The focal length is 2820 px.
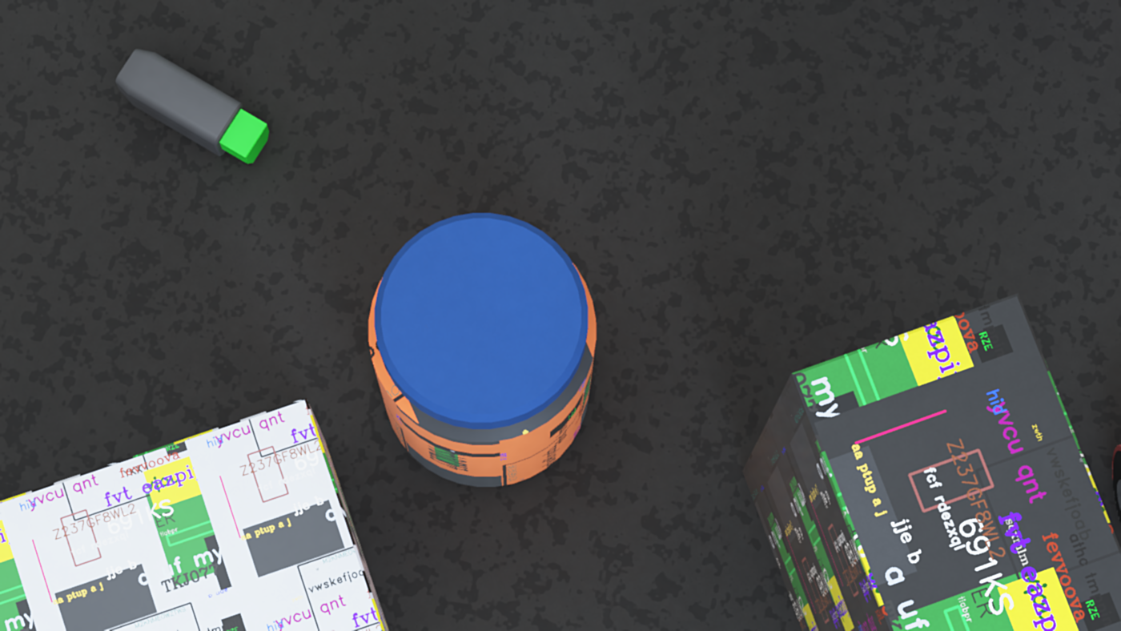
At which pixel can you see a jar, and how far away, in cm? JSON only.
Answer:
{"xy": [484, 348], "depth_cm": 77.8}

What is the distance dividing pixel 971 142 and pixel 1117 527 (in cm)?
13.2

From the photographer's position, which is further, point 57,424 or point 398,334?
point 57,424

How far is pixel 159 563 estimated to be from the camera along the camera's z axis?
800 millimetres

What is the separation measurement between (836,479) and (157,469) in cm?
20.6

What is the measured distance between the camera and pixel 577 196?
90.4 cm

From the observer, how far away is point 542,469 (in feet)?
2.88

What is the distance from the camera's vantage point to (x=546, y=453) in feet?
2.79

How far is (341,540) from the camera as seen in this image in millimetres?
802

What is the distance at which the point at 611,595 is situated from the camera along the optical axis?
0.88 metres

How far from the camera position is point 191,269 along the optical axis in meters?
0.90

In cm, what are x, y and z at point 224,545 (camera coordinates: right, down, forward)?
(-9.5, 6.5, 80.2)

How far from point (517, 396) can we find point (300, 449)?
7.2 centimetres

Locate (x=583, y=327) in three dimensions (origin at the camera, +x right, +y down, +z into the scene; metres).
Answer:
(0.006, 0.003, 0.780)

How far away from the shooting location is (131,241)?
89.9 centimetres

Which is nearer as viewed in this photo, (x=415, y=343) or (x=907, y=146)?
(x=415, y=343)

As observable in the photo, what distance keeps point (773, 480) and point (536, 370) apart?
8.9 cm

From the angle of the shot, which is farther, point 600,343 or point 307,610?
point 600,343
